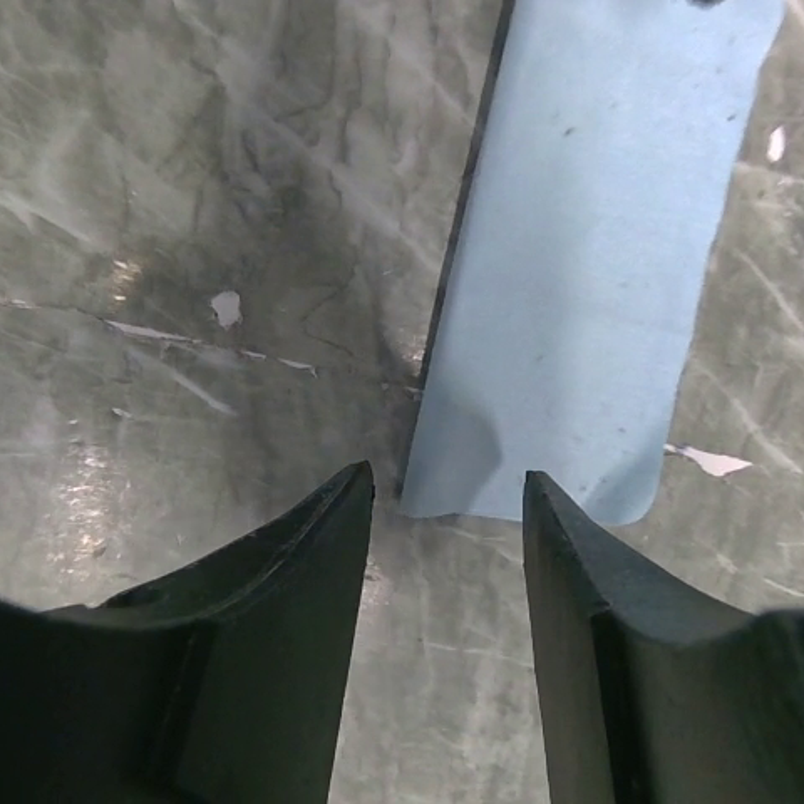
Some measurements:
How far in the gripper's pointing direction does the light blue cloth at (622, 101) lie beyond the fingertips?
71 mm
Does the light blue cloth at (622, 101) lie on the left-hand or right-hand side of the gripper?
right
